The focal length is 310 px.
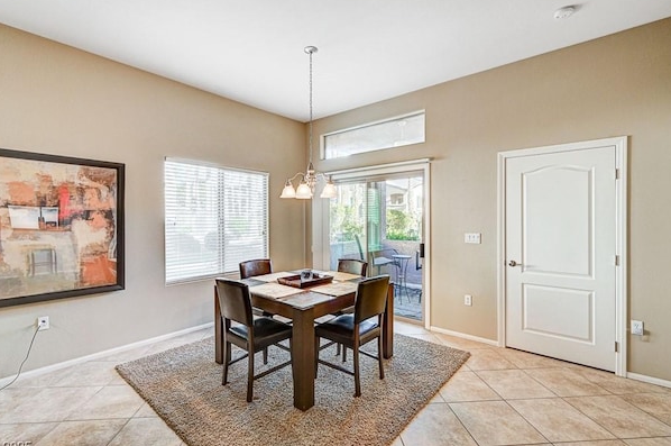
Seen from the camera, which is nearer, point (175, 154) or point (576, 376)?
point (576, 376)

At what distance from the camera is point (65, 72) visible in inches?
113

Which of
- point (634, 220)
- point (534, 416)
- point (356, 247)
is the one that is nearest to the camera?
point (534, 416)

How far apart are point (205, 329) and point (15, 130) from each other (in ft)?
9.02

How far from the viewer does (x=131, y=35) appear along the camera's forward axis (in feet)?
8.97

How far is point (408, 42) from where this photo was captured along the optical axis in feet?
9.57

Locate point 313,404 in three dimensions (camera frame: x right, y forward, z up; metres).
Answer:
(-0.17, 2.33, -1.36)

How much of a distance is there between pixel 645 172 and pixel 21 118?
5.39 m

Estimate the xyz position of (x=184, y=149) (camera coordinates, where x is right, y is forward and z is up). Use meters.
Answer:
(-1.83, 3.73, 0.88)

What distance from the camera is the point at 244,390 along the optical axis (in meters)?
2.52

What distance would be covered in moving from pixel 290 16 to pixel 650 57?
3.04 metres

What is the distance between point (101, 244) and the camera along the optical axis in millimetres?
3070

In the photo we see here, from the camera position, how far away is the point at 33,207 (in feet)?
8.77

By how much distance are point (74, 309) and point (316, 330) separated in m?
2.37

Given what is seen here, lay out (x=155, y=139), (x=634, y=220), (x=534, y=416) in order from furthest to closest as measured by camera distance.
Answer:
1. (x=155, y=139)
2. (x=634, y=220)
3. (x=534, y=416)

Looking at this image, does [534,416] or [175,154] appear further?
[175,154]

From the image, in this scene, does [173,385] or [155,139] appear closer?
[173,385]

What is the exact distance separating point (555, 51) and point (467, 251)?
7.13 feet

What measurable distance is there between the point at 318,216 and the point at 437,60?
2.81m

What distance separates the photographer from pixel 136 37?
277 cm

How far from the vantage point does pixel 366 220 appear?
4603mm

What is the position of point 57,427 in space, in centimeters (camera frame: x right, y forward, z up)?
(-188, 206, -138)

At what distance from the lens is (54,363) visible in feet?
9.27
